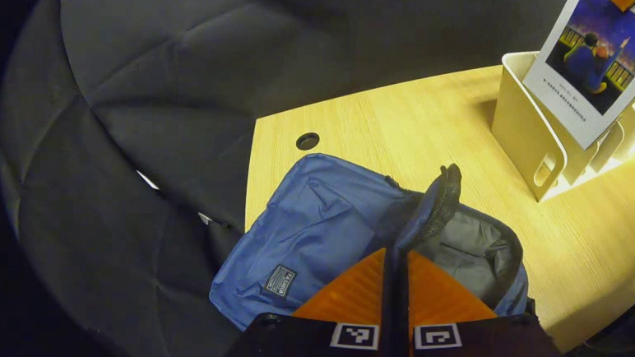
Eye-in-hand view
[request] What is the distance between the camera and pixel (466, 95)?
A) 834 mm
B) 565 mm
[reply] B
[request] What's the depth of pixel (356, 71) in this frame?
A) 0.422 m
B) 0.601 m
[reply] B
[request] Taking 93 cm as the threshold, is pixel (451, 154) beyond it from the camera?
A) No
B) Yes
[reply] A
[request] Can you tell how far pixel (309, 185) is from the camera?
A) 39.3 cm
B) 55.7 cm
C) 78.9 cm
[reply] A
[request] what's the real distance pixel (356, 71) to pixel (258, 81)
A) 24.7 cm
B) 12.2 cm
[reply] A
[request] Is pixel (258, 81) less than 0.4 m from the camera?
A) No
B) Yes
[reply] A
